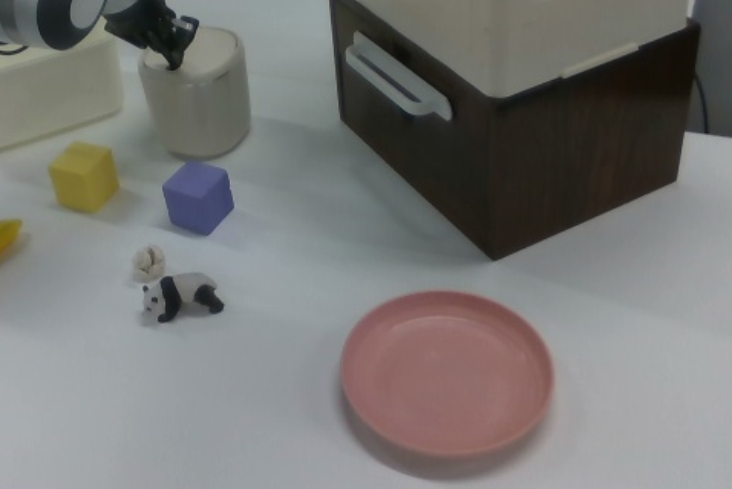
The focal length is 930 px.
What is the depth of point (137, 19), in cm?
106.1
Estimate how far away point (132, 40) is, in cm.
116.4
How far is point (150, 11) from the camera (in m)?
1.066
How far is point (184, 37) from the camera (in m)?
1.109
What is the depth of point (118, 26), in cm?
107.3
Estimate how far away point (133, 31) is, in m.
1.078
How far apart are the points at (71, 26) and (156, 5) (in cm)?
17.9
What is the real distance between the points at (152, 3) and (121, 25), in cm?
4.3
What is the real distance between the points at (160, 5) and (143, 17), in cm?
2.7
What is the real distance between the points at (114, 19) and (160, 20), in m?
0.059
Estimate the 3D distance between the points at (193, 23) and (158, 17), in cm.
4.9
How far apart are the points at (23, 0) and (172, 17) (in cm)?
24.7
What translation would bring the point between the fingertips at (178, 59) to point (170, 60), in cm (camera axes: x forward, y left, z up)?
-1.6, 0.9, -0.3
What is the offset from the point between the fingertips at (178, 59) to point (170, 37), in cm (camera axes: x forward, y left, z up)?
-4.4, 0.7, 2.4
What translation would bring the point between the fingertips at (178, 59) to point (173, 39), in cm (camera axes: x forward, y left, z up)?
-5.0, 0.2, 2.1
